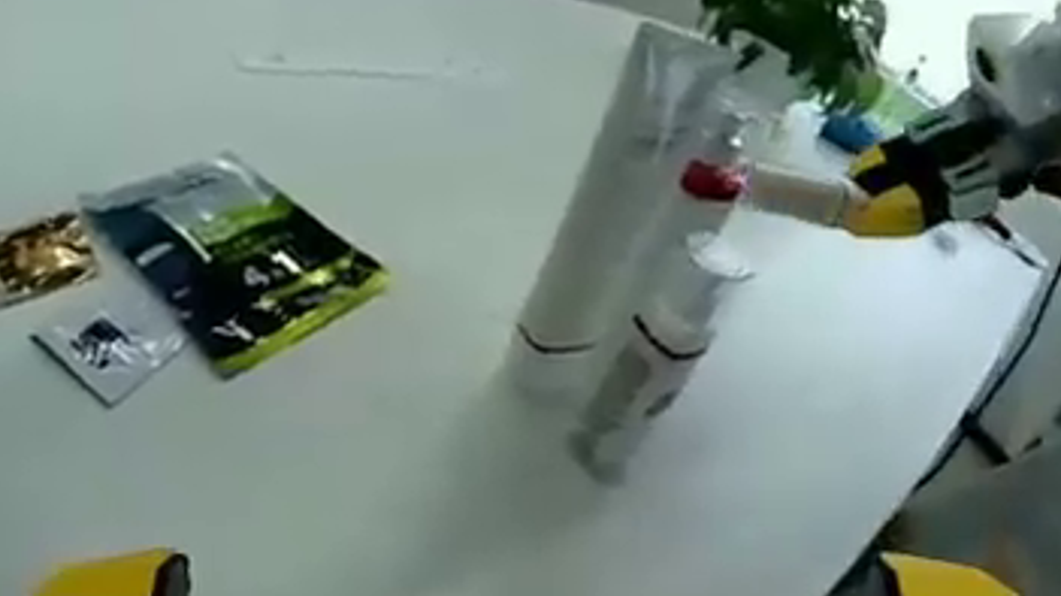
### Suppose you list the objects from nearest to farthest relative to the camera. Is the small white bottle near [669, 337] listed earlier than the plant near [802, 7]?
Yes.

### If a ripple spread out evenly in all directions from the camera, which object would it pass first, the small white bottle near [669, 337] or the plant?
The small white bottle.

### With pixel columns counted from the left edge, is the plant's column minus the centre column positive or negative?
Positive.

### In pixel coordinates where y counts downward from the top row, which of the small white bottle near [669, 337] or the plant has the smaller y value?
The plant.

